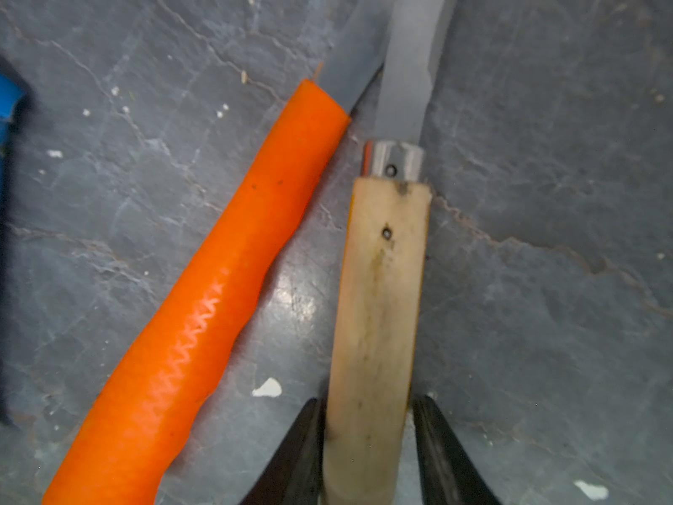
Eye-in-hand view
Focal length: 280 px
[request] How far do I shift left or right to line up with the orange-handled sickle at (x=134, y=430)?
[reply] From here, 0.07m left.
